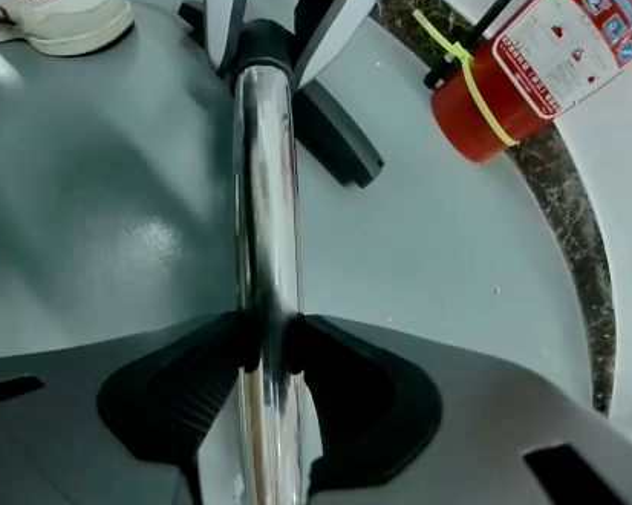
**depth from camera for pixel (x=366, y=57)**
24.9 cm

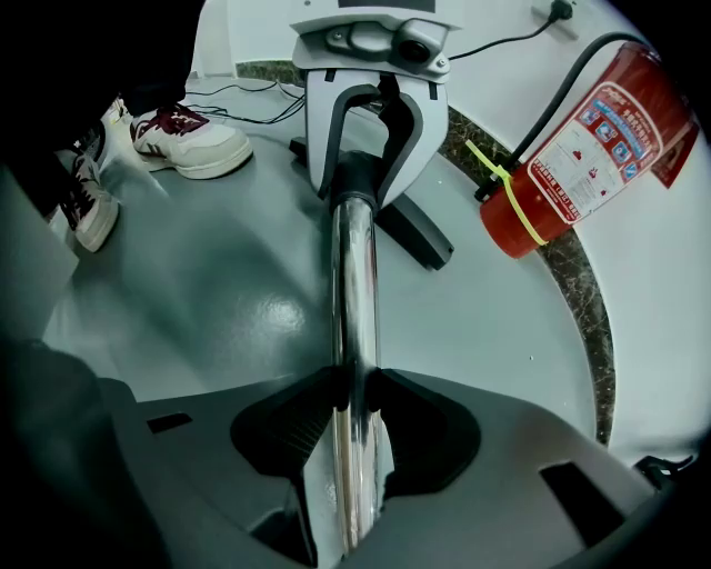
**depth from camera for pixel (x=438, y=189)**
25.2 cm

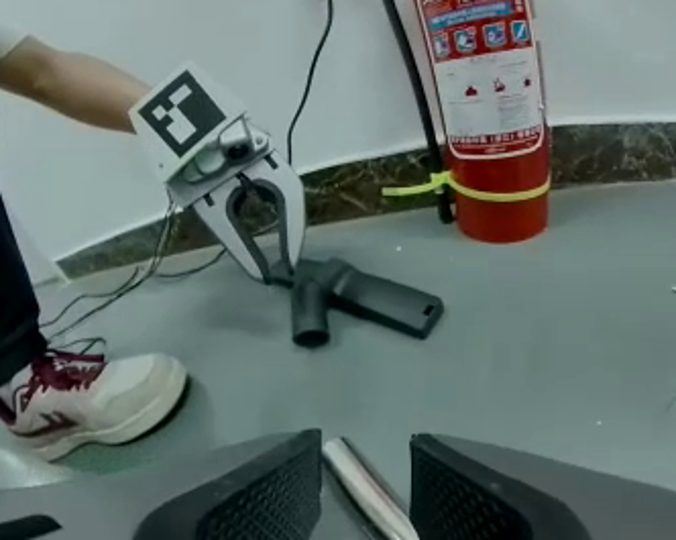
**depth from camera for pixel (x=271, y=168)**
28.1 cm

